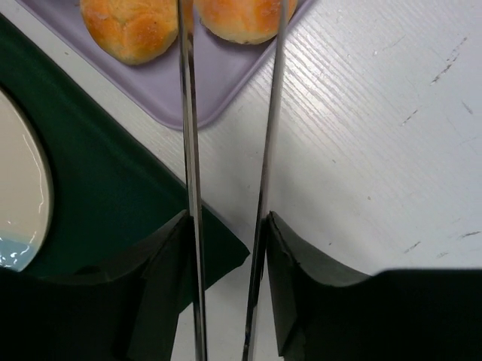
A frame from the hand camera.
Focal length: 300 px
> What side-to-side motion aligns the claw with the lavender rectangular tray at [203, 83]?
Left 2.2cm
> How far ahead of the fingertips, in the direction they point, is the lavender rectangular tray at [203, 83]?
11.5cm
